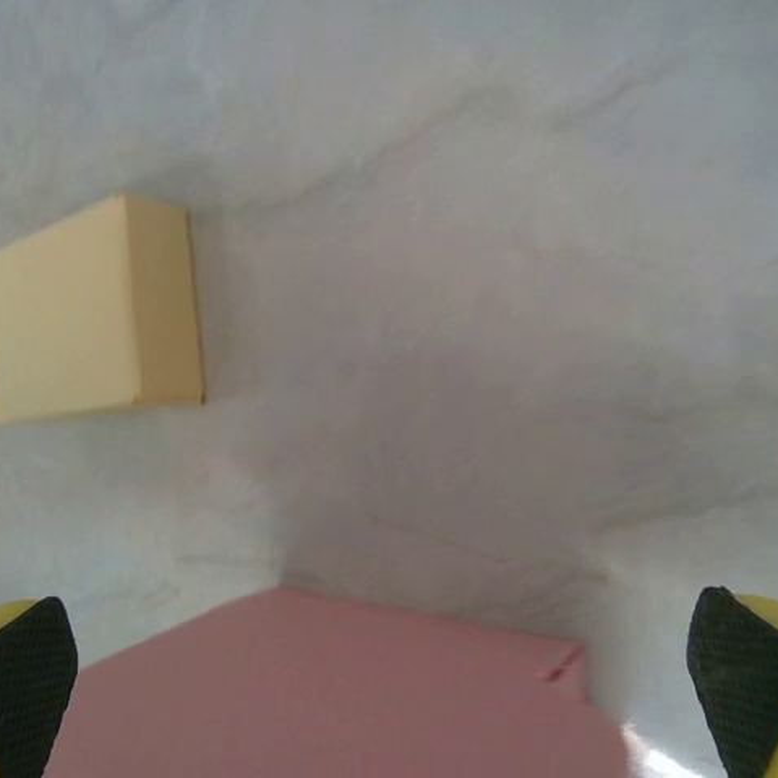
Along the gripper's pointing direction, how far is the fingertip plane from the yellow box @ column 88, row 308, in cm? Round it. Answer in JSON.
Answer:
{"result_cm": 24}
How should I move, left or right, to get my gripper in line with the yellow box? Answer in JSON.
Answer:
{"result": "left"}
